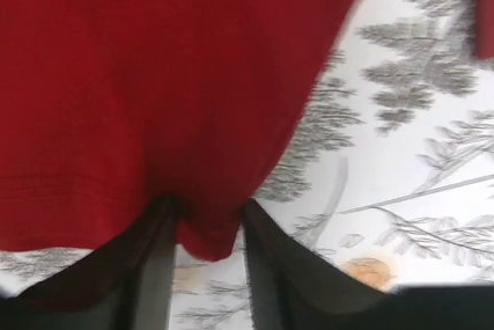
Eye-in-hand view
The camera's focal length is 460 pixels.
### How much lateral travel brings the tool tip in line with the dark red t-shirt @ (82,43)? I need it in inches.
1.3 left

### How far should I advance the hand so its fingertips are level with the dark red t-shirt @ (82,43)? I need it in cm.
1.5

